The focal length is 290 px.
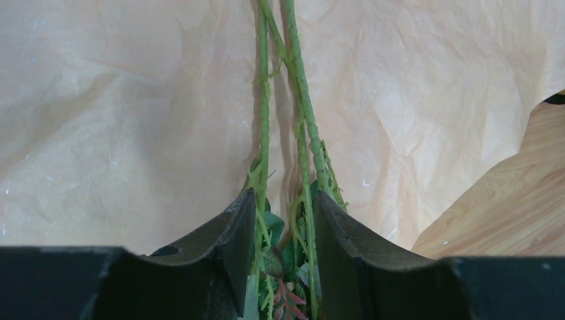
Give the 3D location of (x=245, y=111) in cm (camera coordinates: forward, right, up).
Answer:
(17.7, -2.6, 3.1)

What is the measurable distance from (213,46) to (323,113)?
0.277ft

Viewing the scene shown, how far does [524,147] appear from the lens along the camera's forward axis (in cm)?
33.1

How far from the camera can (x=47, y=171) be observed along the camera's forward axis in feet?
0.442

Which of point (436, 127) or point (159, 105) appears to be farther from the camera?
point (436, 127)

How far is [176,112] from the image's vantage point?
158 millimetres

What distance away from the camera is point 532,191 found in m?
0.359

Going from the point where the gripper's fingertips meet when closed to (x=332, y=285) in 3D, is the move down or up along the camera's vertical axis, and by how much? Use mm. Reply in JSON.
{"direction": "down", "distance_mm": 21}

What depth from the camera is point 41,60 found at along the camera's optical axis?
12.6cm

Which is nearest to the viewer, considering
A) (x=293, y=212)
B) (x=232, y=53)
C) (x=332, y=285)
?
(x=332, y=285)

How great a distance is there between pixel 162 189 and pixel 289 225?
0.087 meters

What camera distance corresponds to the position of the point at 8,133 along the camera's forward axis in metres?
0.125

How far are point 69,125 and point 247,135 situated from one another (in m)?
0.091

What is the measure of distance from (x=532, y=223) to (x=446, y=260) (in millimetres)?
460

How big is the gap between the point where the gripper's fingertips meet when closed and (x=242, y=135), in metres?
0.053

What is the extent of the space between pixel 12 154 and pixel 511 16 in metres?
0.381

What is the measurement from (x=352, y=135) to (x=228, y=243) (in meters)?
0.158

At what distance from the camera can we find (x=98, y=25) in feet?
0.441

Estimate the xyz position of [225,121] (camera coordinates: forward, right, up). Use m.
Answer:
(0.173, -0.037, 0.024)

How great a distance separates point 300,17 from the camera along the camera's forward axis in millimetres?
182

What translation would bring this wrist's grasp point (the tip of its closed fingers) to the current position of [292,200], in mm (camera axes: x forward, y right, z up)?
(50, 4, -9)

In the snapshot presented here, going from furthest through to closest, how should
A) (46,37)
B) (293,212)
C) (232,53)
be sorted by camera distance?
(293,212)
(232,53)
(46,37)

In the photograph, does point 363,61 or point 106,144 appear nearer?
point 106,144

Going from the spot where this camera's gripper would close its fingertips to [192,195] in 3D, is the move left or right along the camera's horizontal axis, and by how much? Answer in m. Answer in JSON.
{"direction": "left", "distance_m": 0.056}

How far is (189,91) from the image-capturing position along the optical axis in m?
0.160

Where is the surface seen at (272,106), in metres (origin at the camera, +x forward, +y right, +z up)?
(0.184, -0.010, 0.036)

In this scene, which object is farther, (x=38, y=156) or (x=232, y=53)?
(x=232, y=53)
